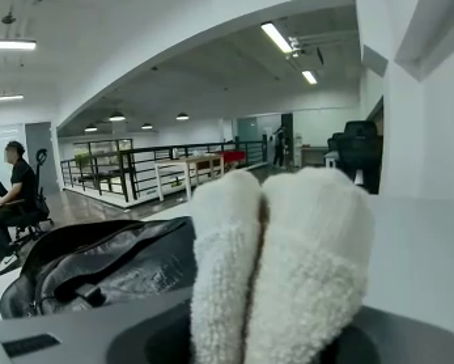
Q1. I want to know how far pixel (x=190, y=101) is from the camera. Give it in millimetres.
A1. 5146 mm

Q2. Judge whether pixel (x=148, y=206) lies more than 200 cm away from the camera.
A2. yes

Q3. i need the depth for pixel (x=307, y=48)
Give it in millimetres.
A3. 3276 mm

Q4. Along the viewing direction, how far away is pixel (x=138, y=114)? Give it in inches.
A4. 206.7 in

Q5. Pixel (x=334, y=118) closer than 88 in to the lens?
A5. no

